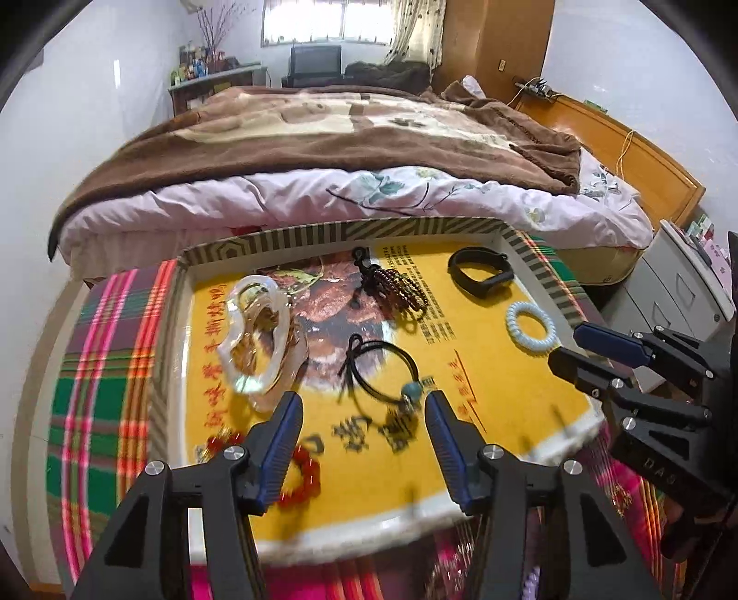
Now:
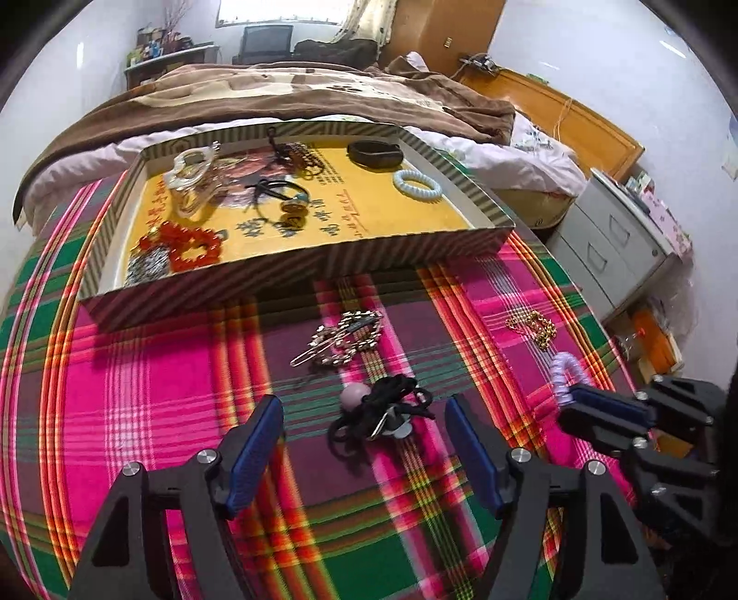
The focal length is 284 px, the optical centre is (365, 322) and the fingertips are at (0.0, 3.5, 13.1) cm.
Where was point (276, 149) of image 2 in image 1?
[362, 270]
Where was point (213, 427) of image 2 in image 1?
out of view
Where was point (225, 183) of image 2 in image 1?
[303, 335]
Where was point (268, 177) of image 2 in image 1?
[360, 328]
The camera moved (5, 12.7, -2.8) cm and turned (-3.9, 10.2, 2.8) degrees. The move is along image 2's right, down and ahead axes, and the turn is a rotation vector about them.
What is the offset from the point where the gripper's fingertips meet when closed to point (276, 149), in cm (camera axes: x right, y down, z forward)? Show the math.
In image 1: (362, 270)
Lens distortion: too large to triangulate
Depth by eye ≈ 24.6 cm
Right of the camera ≈ -9.4 cm
Down from the camera ≈ -18.1 cm
From the fingertips = (right, down, depth) − fingertips = (-9.4, -18.1, 24.6) − (0.0, 3.5, 13.1) = (-9.4, -21.6, 11.5) cm
Between the fingers? no
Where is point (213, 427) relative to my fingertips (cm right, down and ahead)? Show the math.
In image 1: out of view, so can't triangulate
Depth by eye ≈ 11.5 cm
Right of the camera ≈ -7.3 cm
Down from the camera ≈ 5.0 cm
From the fingertips = (right, down, depth) − fingertips = (-7.3, 5.0, 11.5) − (0.0, 3.5, 13.1) = (-7.3, 1.5, -1.6) cm
Between the fingers? no
